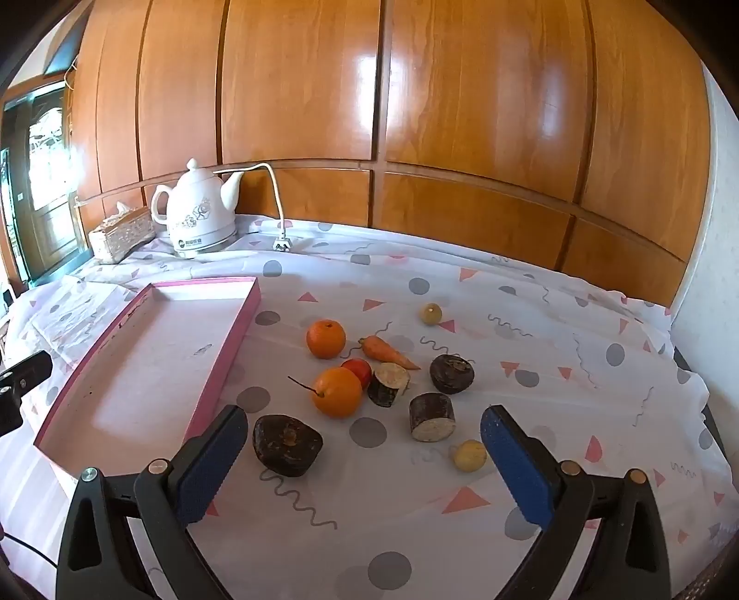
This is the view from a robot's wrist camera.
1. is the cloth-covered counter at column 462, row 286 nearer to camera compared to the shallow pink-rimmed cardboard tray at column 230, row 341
no
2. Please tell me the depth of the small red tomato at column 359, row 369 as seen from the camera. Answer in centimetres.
Around 25.0 centimetres.
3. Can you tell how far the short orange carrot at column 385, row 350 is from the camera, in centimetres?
Around 28.8 centimetres.
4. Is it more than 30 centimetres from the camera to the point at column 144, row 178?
yes
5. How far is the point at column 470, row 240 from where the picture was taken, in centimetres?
The depth is 50.2 centimetres.
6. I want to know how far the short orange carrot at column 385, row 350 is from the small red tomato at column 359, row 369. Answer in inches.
~1.9 inches
